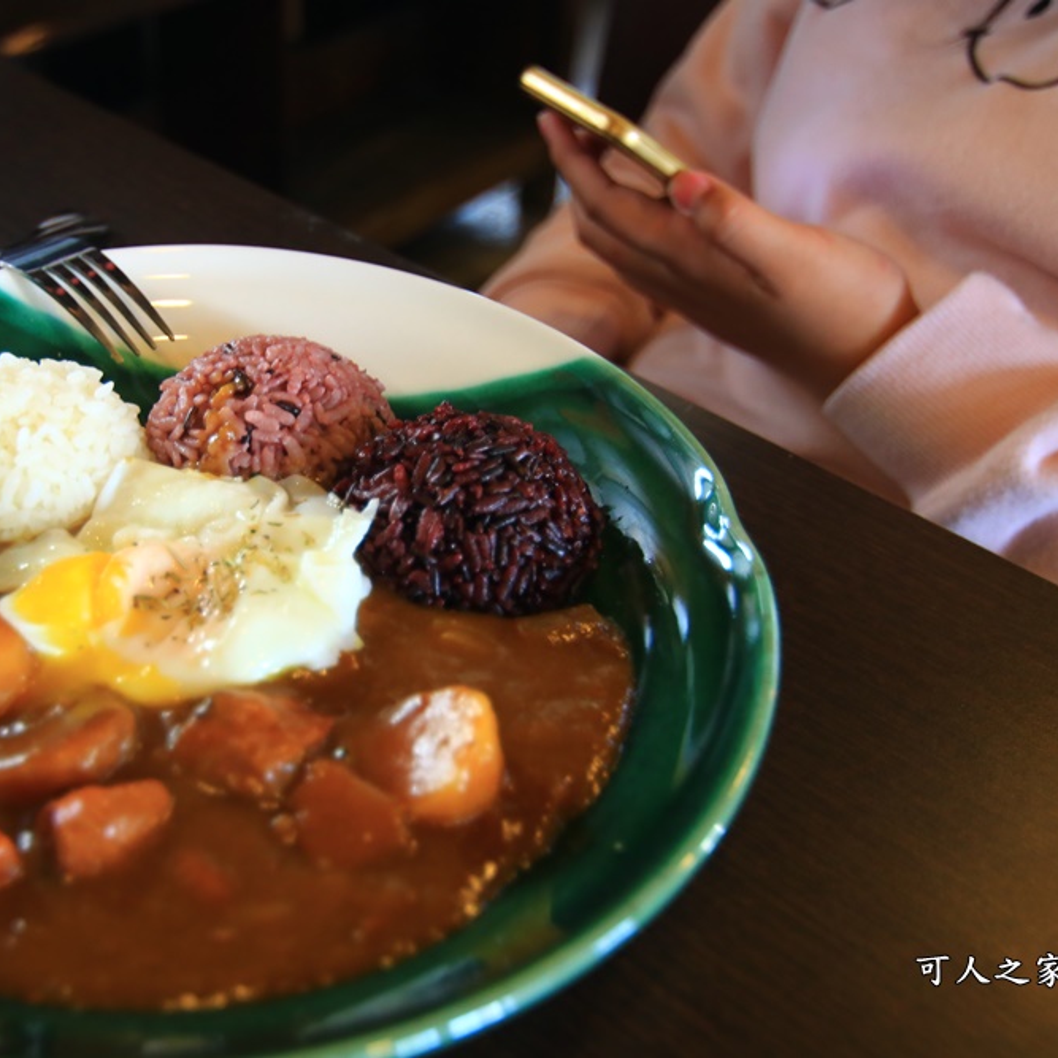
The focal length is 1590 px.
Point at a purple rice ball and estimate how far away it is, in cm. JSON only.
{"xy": [473, 514], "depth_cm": 37.4}
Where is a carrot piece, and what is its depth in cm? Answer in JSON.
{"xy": [54, 752], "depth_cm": 32.8}
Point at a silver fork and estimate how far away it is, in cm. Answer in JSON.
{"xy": [46, 267], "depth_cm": 44.7}
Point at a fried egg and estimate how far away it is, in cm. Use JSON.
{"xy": [189, 582], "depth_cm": 37.1}
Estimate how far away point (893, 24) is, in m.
0.479
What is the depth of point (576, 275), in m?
0.544
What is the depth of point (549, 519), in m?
0.372
